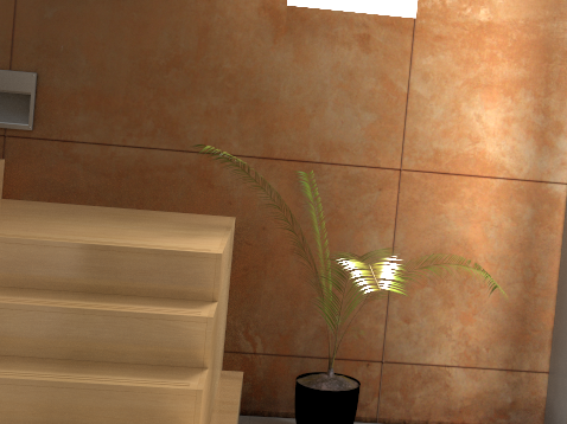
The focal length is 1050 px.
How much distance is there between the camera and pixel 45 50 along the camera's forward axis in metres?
4.85

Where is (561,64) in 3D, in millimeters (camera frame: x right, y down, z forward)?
(1313, -695, 4843)

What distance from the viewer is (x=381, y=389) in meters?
5.05

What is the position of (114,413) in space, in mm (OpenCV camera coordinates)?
(-533, 642, 3511)

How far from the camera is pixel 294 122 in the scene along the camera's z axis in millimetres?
4884

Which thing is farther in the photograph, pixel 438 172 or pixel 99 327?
pixel 438 172

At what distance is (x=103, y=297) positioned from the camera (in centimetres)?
391

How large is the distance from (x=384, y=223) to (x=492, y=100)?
773mm

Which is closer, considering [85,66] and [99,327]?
[99,327]

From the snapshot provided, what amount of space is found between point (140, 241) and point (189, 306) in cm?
38

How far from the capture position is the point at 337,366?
5031 mm

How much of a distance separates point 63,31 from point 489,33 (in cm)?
195

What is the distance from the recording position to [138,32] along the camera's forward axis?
483cm

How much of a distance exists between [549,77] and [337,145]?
41.6 inches

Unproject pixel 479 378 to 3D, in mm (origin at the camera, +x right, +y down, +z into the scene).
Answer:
(939, 797, 5040)

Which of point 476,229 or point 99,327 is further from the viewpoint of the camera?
point 476,229

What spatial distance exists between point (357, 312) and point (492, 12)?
153 cm

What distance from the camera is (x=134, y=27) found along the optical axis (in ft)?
15.8

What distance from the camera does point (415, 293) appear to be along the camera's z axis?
4.99m

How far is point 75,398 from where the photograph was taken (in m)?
3.51

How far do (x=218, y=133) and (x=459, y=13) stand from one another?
49.3 inches
